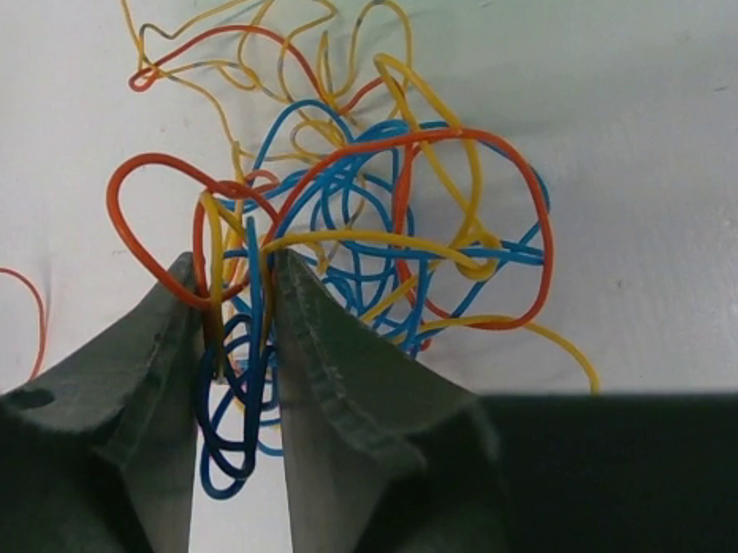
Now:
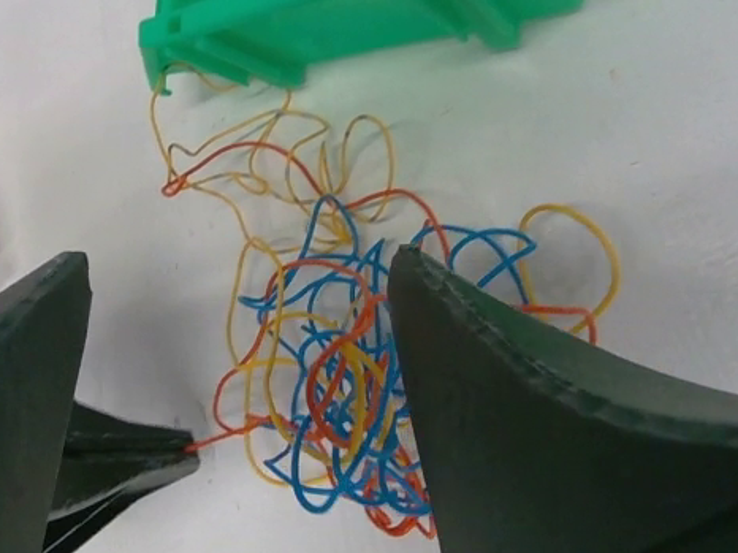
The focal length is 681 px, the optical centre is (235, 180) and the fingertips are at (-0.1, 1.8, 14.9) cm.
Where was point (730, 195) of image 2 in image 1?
out of view
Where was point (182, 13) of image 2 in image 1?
out of view
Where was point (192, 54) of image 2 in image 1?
out of view
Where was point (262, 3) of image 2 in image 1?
out of view
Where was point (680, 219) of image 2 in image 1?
out of view
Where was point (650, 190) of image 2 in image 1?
[728, 122]
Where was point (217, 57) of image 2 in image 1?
out of view
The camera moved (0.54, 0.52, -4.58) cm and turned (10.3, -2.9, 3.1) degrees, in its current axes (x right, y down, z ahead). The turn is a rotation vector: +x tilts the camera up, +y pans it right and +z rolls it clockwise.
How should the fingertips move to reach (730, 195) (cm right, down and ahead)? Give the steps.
Same point in image 1: out of view, so can't triangulate
Depth by eye ~ 19.5 cm
Right of the camera ~ 14.5 cm
Down from the camera ~ 0.4 cm
From the fingertips = (right, down, depth) - fingertips = (14.5, 0.4, 19.5) - (-0.1, 1.8, 14.9) = (14.6, -1.4, 4.6) cm
Between the fingers? no
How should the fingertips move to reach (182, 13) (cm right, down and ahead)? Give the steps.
Same point in image 1: out of view, so can't triangulate
Depth by eye ~ 22.8 cm
Right of the camera = (x - centre x) * depth / focal length = (182 - 235) * 22.8 / 681 = -1.8 cm
Down from the camera = (y - centre y) * depth / focal length = (13 - 180) * 22.8 / 681 = -5.6 cm
From the fingertips = (right, down, depth) - fingertips = (-1.8, -5.6, 22.8) - (-0.1, 1.8, 14.9) = (-1.7, -7.4, 7.9) cm
Between the fingers? no
